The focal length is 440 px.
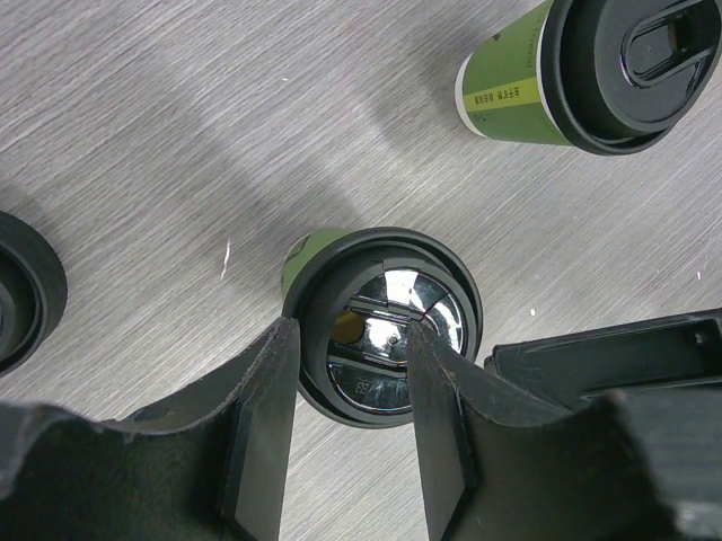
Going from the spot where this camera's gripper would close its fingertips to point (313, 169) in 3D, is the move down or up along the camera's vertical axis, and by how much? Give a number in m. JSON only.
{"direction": "up", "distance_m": 0.083}

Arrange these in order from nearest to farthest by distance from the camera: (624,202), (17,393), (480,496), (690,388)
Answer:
(480,496), (690,388), (17,393), (624,202)

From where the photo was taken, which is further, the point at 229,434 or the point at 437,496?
the point at 437,496

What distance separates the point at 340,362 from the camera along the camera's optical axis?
0.17 metres

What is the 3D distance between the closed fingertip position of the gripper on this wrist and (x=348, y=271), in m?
0.03

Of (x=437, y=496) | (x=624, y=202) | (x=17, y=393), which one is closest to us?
(x=437, y=496)

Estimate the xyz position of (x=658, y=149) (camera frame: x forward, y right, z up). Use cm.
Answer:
(36.1, 24.4, 10.2)

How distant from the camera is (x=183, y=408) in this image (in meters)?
0.08

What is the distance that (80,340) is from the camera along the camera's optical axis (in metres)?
0.26

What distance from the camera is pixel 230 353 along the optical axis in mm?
287

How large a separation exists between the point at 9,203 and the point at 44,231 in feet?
0.07

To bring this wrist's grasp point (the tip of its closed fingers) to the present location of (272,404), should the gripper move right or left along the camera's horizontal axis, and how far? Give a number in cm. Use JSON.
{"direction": "left", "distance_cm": 1.7}

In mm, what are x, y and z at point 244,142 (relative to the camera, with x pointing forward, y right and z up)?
(261, -69, 77)

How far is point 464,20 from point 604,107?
13.9cm

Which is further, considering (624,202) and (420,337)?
(624,202)

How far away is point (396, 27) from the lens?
273mm

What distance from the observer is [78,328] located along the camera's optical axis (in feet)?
0.84

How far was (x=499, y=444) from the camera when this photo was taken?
54mm

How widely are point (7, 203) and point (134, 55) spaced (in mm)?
103

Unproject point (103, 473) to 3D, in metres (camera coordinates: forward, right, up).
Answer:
(0.041, -0.024, -0.019)

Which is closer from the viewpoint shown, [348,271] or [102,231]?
[348,271]

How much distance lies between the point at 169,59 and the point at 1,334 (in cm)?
16.2

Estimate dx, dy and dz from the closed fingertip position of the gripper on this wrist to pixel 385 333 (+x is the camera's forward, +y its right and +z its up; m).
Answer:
(0.028, 0.013, -0.006)

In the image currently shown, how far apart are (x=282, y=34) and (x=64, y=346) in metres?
0.22

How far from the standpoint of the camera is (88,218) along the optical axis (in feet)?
0.80

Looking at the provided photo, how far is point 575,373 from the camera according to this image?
6.84 inches

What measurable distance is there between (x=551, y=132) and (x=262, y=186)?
0.538ft
